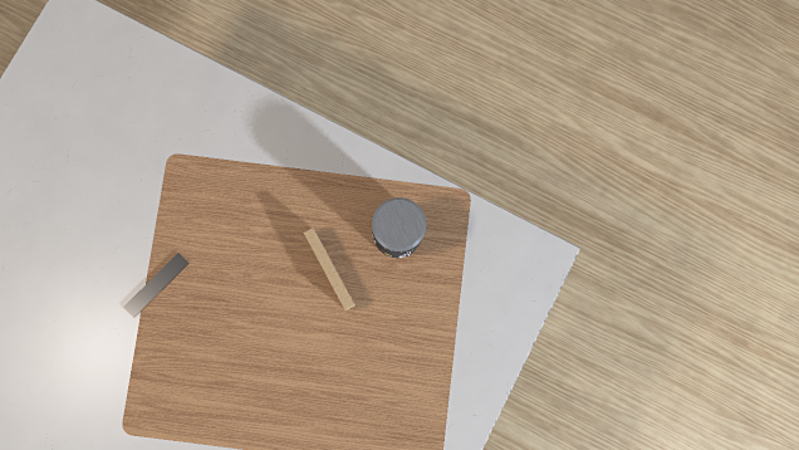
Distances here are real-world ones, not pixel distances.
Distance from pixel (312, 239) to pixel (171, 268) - 218mm
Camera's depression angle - 82°
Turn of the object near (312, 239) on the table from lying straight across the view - 61°
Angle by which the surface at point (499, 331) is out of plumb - 90°
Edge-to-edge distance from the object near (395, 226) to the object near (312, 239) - 68mm
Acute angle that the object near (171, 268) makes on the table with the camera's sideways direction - 46°
